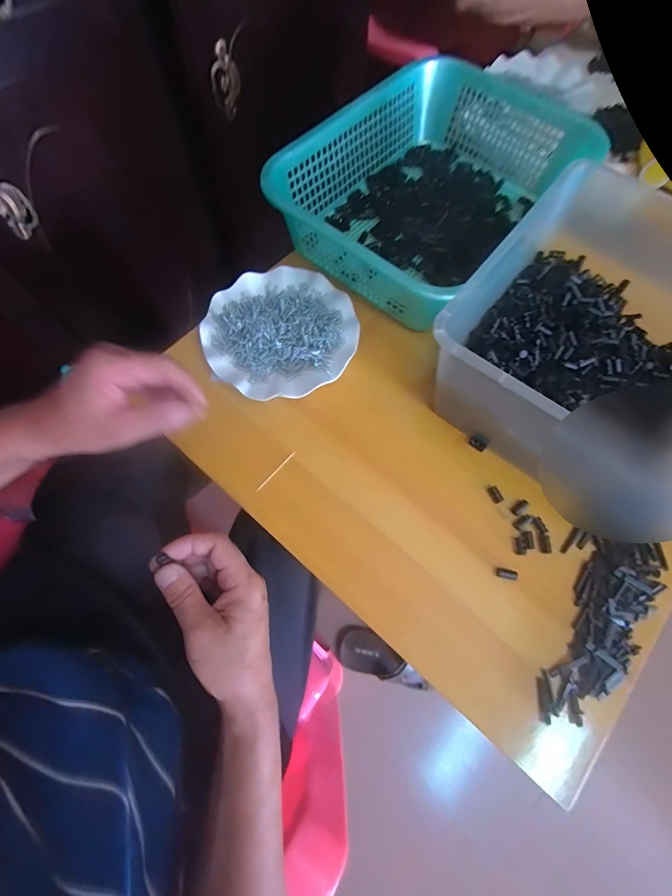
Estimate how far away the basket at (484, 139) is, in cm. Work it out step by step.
Edge pixels: (323, 273), (520, 82)
True size: about 36.7 cm
Apparent size = sqrt((520 - 323)^2 + (273 - 82)^2) = 274 px
Focal length: about 390 px
Distance from the camera = focal length * true size / apparent size = 390 * 36.7 / 274 = 52.2 cm
